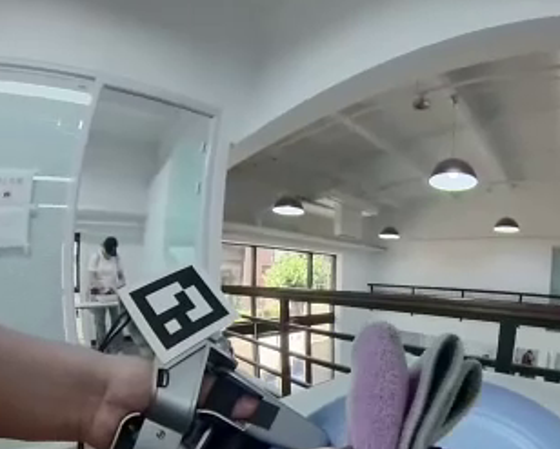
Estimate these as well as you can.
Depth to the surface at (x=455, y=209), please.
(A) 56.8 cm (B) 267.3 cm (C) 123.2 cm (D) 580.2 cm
D
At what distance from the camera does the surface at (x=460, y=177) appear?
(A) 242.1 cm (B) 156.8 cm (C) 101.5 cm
A
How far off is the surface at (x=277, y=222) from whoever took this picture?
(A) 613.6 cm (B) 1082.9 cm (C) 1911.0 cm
A
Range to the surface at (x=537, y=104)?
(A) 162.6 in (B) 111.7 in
B
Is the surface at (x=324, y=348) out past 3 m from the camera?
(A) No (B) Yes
B
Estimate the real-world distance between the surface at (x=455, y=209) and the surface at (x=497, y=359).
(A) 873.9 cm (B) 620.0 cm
B
